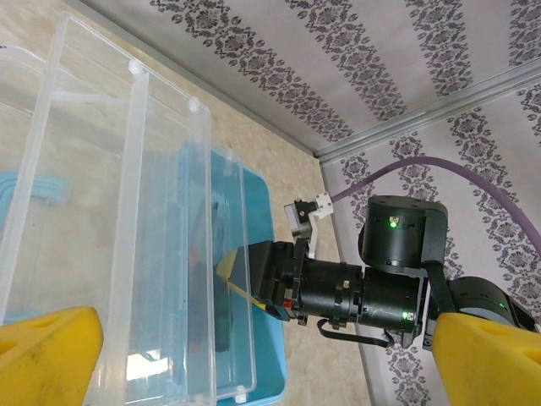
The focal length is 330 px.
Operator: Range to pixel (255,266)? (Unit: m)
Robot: about 0.332 m
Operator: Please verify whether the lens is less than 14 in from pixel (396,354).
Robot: no
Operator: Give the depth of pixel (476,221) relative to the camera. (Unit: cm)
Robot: about 69.2 cm
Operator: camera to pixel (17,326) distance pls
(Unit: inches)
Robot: about 3.0 in
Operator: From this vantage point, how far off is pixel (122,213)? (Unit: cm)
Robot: about 20.8 cm
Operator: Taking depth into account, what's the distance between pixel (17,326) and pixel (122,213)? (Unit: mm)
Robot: about 136 mm
